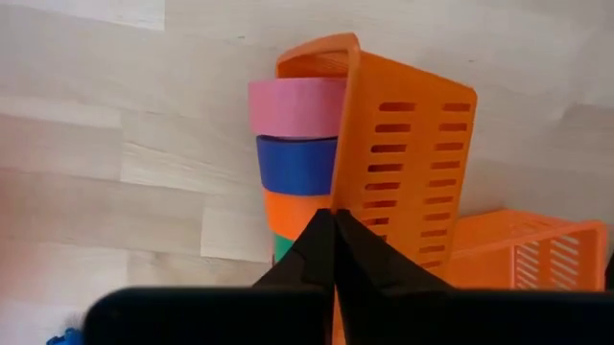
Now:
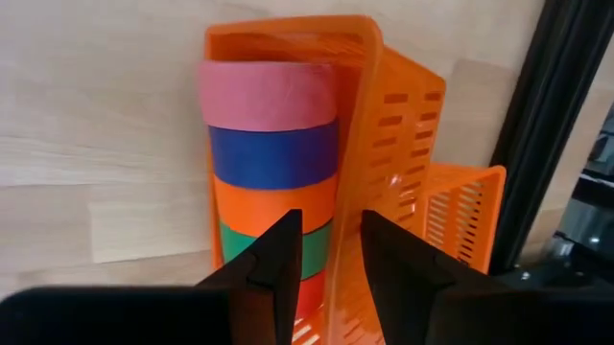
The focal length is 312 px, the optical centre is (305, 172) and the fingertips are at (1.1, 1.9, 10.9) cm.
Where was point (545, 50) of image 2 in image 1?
out of view
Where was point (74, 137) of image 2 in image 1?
[198, 154]
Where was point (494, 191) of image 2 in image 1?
[592, 248]
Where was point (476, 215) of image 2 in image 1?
[573, 271]
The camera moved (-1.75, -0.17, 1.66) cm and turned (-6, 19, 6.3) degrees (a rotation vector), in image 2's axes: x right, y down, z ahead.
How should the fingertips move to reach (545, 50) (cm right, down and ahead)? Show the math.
Match in image 1: out of view, so can't triangulate
Depth ≈ 25.0 cm
Right of the camera ≈ 19.4 cm
Down from the camera ≈ -9.9 cm
Offset = (right, down, depth) - fingertips = (19.4, -9.9, 25.0) - (1.1, 1.9, 10.9) = (18.3, -11.8, 14.1) cm
Between the fingers? no
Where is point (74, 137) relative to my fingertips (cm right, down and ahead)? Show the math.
Match in image 1: (198, 154)
Lens distortion: small, but the parallax is too slight for a reliable depth
Depth ≈ 14.4 cm
Right of the camera = (x - centre x) * depth / focal length = (74 - 305) * 14.4 / 312 = -10.7 cm
Down from the camera = (y - centre y) * depth / focal length = (137 - 172) * 14.4 / 312 = -1.6 cm
Offset = (right, down, depth) - fingertips = (-10.7, -1.6, 14.4) - (1.1, 1.9, 10.9) = (-11.8, -3.5, 3.5) cm
Between the fingers? no
